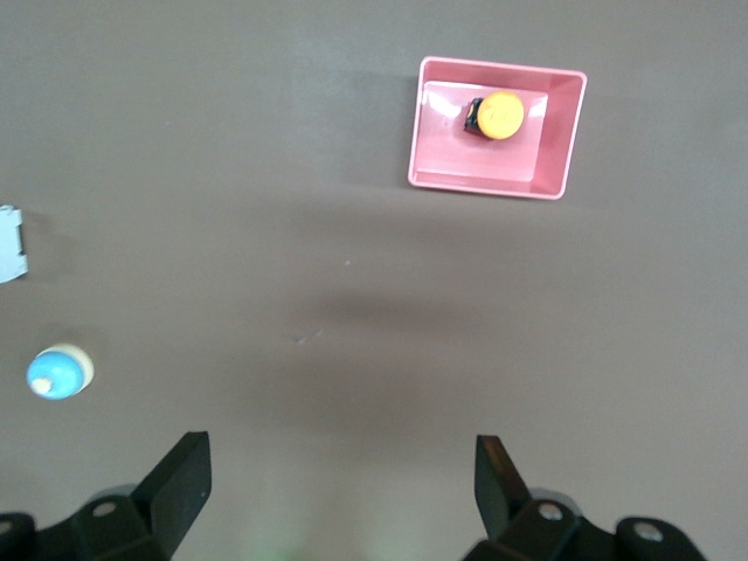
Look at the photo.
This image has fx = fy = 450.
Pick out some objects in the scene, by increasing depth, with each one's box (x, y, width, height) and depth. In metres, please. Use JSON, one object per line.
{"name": "yellow and black bottle", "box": [464, 90, 61, 50], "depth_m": 0.386}
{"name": "pink plastic tray", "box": [409, 57, 178, 142], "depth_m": 0.473}
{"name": "light blue plastic object", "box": [27, 345, 67, 55], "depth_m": 0.514}

